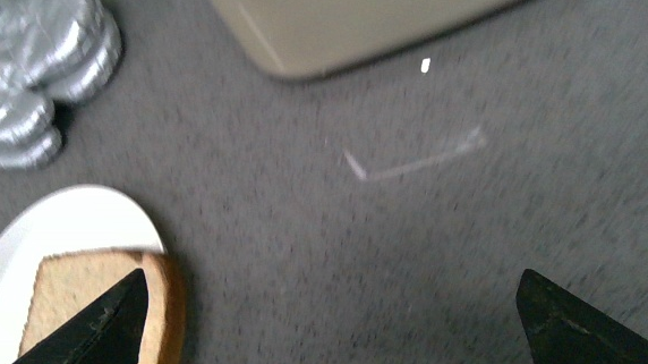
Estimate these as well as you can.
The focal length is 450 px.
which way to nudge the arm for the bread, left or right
Left.
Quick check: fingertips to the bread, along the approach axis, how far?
153 millimetres.
